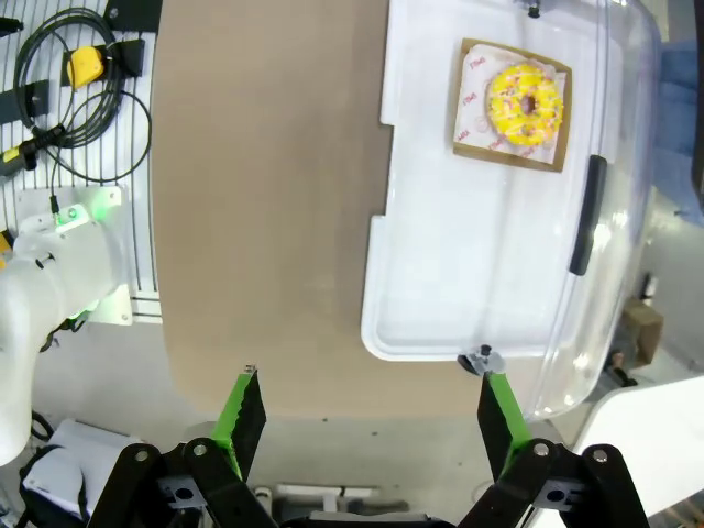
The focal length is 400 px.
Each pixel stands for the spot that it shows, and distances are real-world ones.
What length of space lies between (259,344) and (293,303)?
76 mm

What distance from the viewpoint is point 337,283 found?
48.0 cm

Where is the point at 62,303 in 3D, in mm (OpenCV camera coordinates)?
(-379, 38, 424)

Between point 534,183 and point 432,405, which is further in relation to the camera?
point 432,405

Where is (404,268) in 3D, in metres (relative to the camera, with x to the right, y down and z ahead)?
(0.060, -0.006, 0.471)

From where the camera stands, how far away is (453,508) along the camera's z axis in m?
1.934

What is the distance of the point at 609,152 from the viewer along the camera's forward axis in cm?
41.8

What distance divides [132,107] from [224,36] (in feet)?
0.781

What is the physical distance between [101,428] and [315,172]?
6.227 feet

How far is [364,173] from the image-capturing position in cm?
43.6

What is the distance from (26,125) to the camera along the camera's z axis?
46.3cm

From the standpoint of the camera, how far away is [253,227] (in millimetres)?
448

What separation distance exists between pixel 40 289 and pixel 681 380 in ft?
3.835

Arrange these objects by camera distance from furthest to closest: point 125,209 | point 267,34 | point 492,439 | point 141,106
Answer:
1. point 125,209
2. point 141,106
3. point 267,34
4. point 492,439

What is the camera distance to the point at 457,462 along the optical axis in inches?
69.91

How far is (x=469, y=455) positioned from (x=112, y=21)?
2063 mm

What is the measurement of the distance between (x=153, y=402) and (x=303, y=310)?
1459 mm

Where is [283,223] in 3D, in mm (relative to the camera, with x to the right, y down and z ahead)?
(-80, -57, 450)

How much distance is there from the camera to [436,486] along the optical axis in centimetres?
183.1

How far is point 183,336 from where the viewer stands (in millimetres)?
491

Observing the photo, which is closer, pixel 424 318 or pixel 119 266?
pixel 424 318

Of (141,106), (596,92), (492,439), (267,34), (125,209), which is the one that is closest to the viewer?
(492,439)
